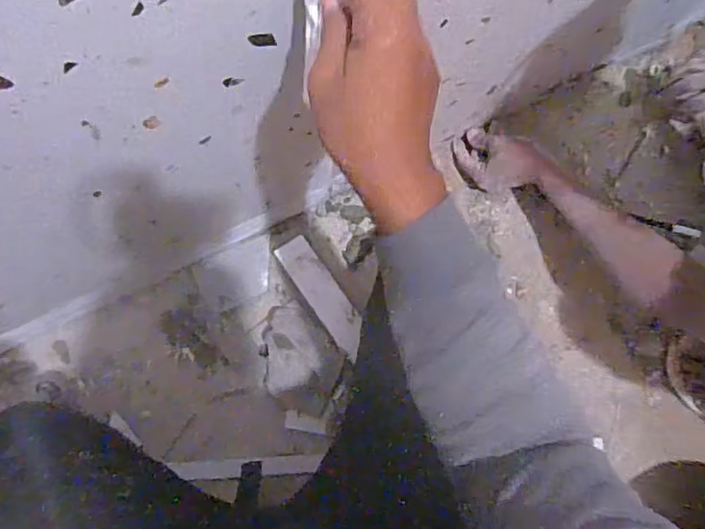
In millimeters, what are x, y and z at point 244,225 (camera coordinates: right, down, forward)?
(-146, -51, 766)

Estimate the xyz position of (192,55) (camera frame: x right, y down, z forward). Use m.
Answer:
(-0.108, -0.139, 0.386)

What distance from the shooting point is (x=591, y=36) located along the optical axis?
28.81 inches

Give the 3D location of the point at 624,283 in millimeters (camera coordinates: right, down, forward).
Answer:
(368, 27, 797)

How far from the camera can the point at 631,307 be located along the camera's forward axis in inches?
31.48

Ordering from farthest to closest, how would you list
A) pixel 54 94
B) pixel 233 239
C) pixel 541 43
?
pixel 233 239
pixel 541 43
pixel 54 94

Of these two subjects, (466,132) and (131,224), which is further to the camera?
(466,132)

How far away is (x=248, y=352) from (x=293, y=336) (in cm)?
7.5

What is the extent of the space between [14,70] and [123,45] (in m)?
0.06

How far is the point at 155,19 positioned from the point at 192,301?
1.626 feet

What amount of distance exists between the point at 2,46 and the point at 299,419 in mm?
580

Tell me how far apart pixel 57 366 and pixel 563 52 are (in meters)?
0.77

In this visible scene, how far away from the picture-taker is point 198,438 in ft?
2.48

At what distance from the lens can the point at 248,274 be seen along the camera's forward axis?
0.79m

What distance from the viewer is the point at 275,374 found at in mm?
740

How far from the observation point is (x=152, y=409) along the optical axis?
0.76 m

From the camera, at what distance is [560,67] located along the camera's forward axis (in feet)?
2.56

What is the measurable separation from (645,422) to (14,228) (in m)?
0.81

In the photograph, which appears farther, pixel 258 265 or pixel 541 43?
pixel 258 265

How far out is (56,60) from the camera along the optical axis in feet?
1.07

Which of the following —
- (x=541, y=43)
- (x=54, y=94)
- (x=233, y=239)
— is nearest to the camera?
(x=54, y=94)

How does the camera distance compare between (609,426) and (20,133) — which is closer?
(20,133)

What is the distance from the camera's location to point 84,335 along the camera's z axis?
2.506 ft
